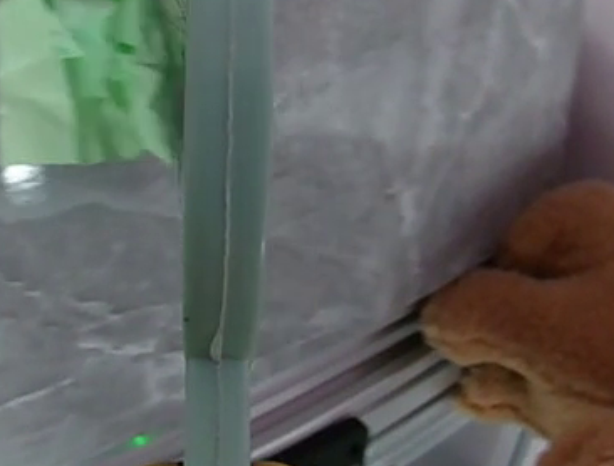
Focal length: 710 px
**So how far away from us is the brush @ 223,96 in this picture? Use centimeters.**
Approximately 7.2cm

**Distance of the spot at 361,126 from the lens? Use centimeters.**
Approximately 26.3cm

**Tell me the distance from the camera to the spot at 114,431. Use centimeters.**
Approximately 25.5cm

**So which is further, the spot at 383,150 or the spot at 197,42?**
The spot at 383,150

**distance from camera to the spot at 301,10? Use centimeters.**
Approximately 22.2cm

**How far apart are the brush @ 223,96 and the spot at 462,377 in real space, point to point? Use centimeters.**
Approximately 37.2cm

